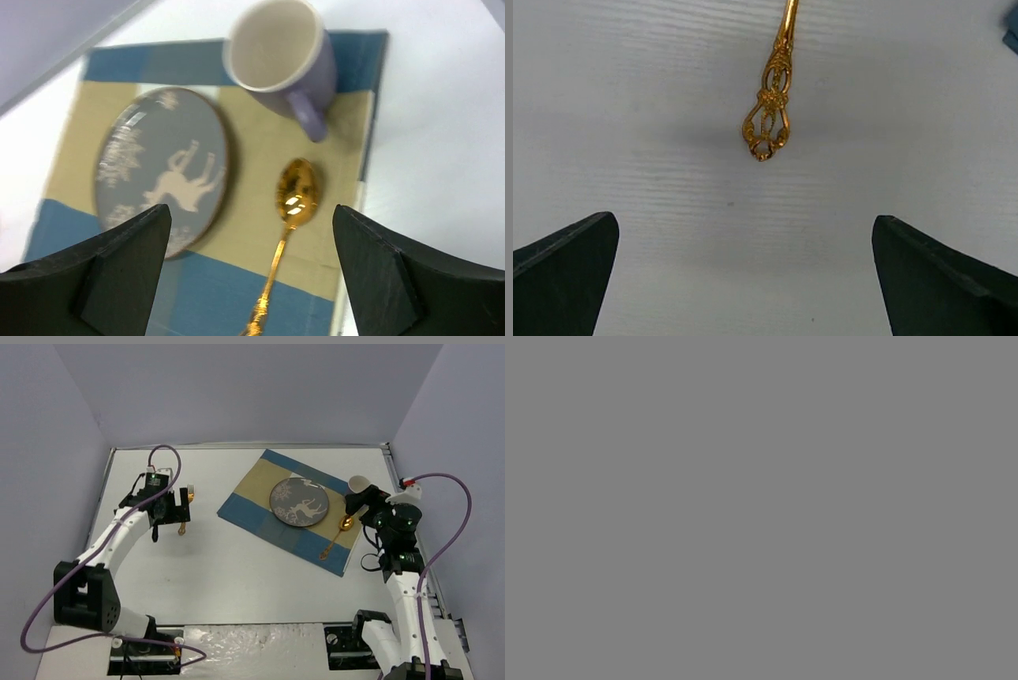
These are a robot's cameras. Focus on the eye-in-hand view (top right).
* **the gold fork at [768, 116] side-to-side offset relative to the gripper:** Right: 0.009m.
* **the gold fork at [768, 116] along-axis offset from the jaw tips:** 0.094m.
